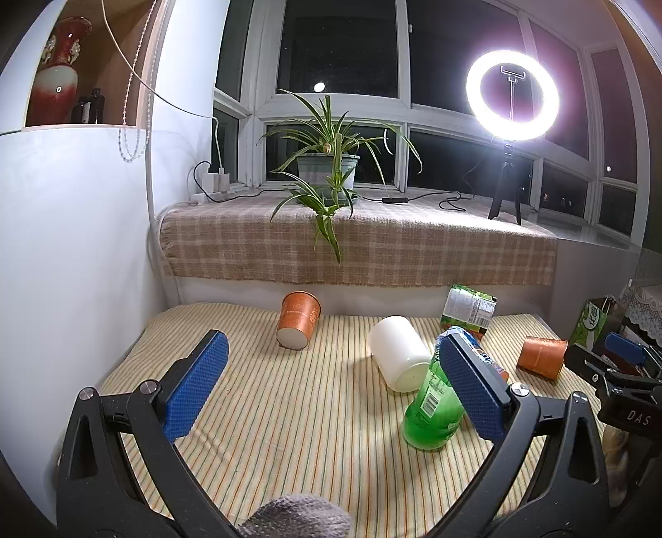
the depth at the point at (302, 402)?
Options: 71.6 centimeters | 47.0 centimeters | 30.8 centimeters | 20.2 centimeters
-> 30.8 centimeters
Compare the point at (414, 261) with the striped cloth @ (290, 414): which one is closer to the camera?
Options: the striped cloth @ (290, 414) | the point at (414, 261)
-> the striped cloth @ (290, 414)
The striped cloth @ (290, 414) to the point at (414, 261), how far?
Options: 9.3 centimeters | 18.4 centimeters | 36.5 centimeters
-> 36.5 centimeters
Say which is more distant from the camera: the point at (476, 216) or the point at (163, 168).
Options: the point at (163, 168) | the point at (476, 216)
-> the point at (476, 216)
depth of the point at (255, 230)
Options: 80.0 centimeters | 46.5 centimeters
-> 46.5 centimeters
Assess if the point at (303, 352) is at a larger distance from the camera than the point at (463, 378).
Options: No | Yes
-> Yes
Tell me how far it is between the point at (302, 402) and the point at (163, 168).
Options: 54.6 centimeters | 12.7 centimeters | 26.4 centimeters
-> 54.6 centimeters
